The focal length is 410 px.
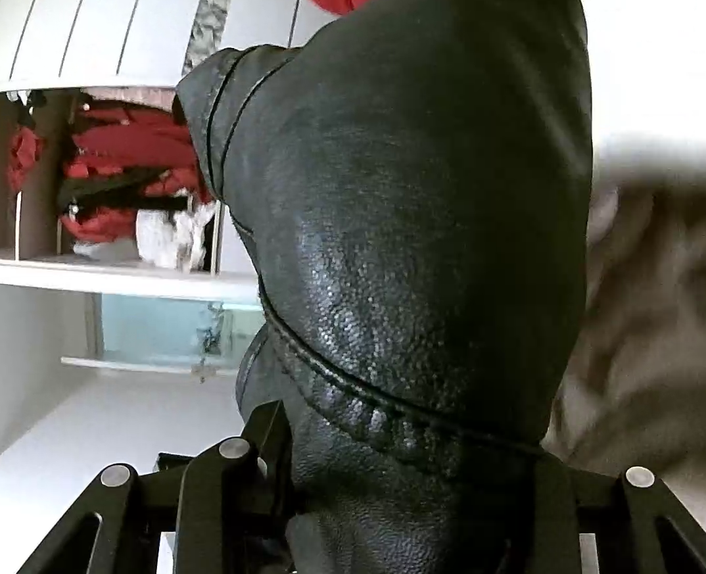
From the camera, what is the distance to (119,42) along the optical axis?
149.6 centimetres

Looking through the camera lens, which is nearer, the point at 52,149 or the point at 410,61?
the point at 410,61

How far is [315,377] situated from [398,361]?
19mm

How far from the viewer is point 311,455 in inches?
3.48

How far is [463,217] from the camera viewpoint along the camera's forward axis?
0.083m

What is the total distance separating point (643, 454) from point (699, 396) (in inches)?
2.65

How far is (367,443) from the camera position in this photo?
0.263ft

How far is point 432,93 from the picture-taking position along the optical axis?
3.39 inches

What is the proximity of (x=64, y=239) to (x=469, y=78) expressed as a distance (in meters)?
2.676

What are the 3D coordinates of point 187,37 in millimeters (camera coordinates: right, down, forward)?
(-815, -1189, 1571)

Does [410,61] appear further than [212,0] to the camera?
No

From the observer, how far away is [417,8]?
90mm

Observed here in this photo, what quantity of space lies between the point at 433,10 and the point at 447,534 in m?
0.126

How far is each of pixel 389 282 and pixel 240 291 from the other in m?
1.960

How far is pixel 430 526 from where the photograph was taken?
2.89 inches

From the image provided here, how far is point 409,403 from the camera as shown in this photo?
0.257 feet

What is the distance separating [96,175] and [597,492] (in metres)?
2.431

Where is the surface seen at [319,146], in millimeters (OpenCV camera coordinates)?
(-8, -35, 96)

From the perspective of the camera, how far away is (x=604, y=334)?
311 mm

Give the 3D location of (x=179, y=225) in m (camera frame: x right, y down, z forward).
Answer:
(-0.908, -0.312, 1.965)

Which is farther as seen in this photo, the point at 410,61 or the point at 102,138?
the point at 102,138
